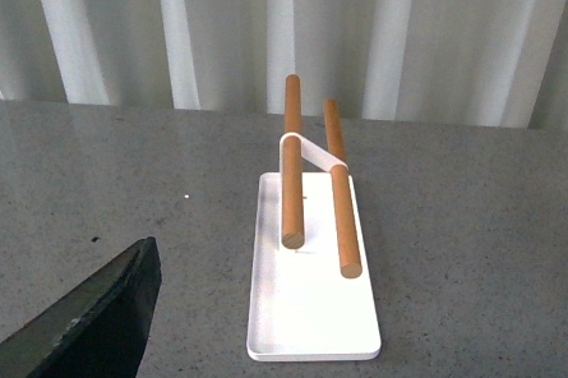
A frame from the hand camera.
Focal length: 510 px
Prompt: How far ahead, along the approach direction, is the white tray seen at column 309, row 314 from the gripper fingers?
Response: Estimated 22.7 cm.

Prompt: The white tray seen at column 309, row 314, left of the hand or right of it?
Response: Going by the photo, left.

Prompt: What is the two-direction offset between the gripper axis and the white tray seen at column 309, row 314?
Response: You'd move 1.4 cm to the left and 26.4 cm down.

